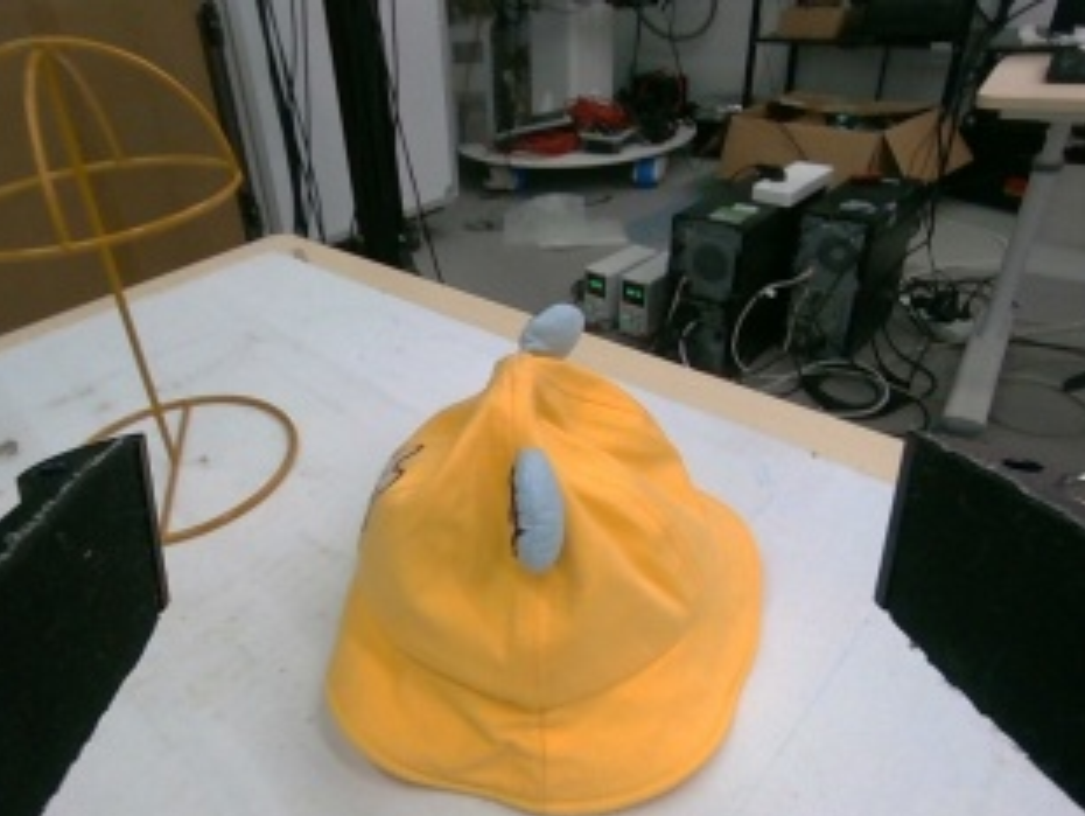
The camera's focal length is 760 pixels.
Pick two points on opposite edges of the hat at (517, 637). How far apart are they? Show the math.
Real size ≈ 18.4 cm
Endpoints: (381, 770), (688, 472)
Apparent size = √((688 − 381)² + (770 − 472)²) = 428 px
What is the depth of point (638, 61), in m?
3.390
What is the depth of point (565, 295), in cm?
222.8
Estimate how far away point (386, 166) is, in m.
1.584
